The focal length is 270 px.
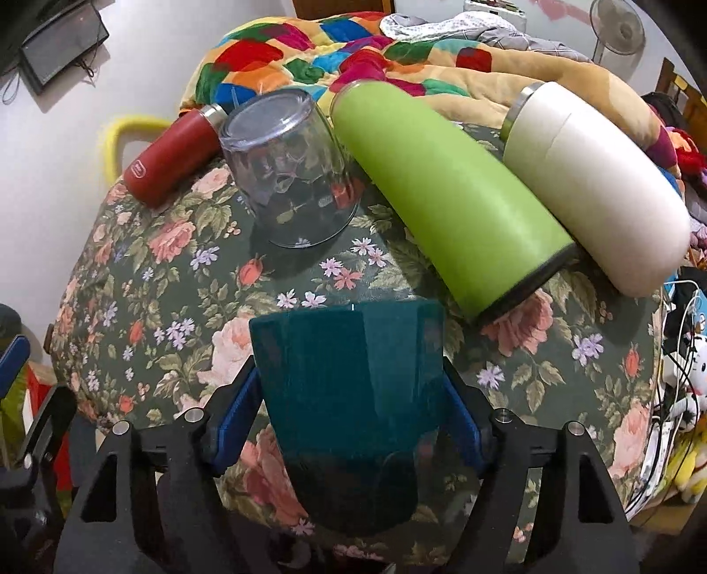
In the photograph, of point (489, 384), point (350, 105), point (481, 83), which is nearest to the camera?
point (489, 384)

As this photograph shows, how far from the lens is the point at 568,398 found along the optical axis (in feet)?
0.35

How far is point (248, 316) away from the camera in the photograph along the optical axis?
163 millimetres

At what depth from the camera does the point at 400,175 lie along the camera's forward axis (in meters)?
0.13

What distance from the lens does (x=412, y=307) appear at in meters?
0.08

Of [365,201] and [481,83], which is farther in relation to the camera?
[481,83]

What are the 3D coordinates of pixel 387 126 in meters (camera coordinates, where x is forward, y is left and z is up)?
(0.130, -0.023, 0.092)

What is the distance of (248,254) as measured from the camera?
18.2 centimetres

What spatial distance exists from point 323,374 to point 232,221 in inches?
6.54

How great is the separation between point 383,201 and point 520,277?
115 millimetres

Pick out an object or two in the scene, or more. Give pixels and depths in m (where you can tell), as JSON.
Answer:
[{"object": "clear glass tumbler", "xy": [290, 172]}, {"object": "dark teal cup", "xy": [349, 388], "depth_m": 0.075}, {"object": "white flask", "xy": [591, 181]}, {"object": "green flask", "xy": [454, 193], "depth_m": 0.106}, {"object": "floral tablecloth", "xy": [146, 283], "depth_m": 0.198}]

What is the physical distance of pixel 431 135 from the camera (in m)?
0.12

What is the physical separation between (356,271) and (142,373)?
0.600ft

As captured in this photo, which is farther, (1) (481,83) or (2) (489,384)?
(1) (481,83)

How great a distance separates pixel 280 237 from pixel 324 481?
0.461 ft

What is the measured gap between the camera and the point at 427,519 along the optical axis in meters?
0.10

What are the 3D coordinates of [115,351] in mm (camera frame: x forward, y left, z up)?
(179, 208, -54)

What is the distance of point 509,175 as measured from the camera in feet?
0.33
